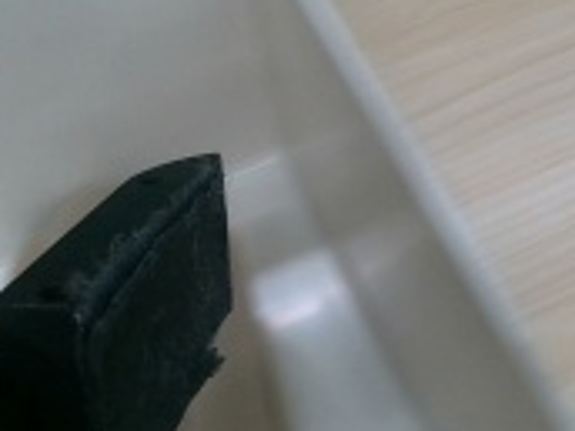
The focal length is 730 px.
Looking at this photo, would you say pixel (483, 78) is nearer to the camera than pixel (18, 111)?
No.
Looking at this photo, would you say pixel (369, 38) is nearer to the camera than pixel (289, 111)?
No.
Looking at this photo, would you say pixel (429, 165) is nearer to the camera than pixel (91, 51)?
No.
